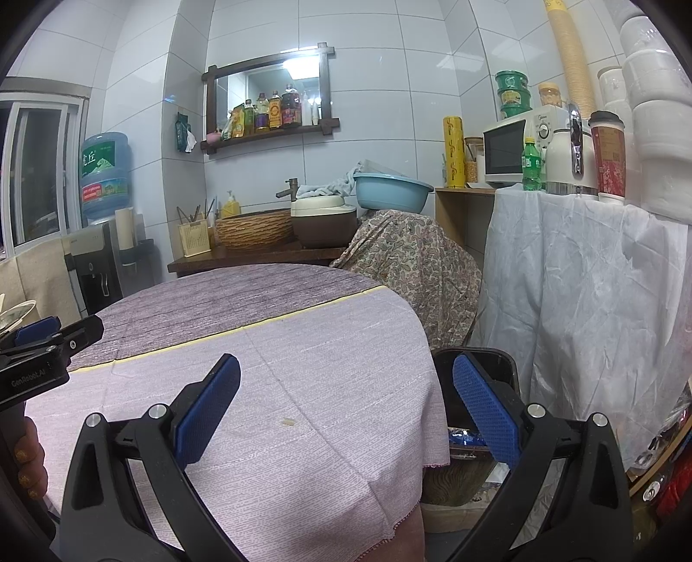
nearest to cam (the surface at (461, 382)|the surface at (187, 148)) - The surface at (461, 382)
distance camera to the surface at (360, 333) - 38.3 cm
the surface at (453, 423) camera distance - 61.6 cm
the surface at (475, 101) vs the surface at (416, 364) closest - The surface at (416, 364)
